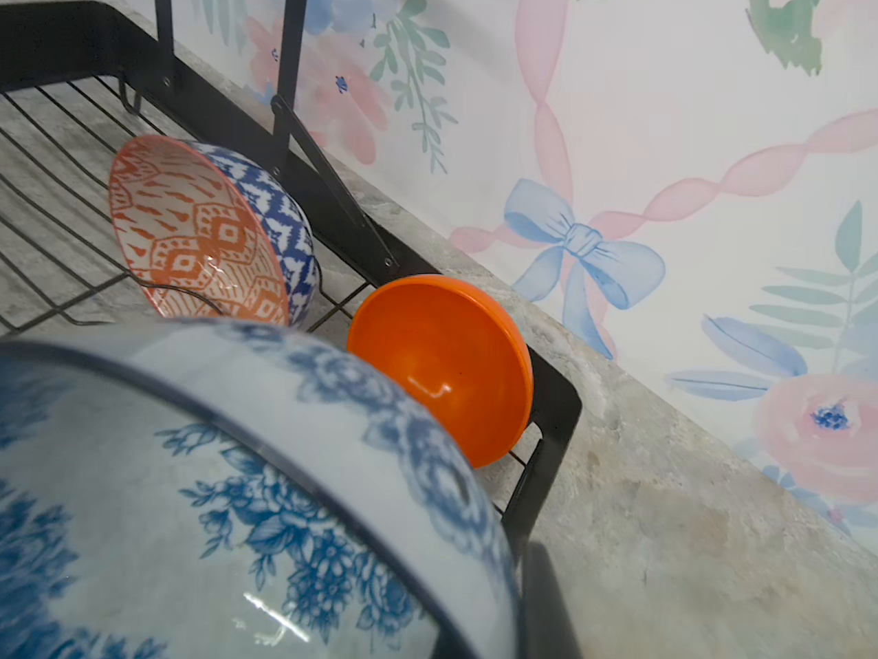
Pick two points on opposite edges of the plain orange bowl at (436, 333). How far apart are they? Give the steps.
Real size ≈ 10.4 cm
Opposite edges: (380, 287), (527, 422)
Apparent size = √((527 - 380)² + (422 - 287)²) = 200 px
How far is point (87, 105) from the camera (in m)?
0.33
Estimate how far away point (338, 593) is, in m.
0.12
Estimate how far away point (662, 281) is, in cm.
38.2
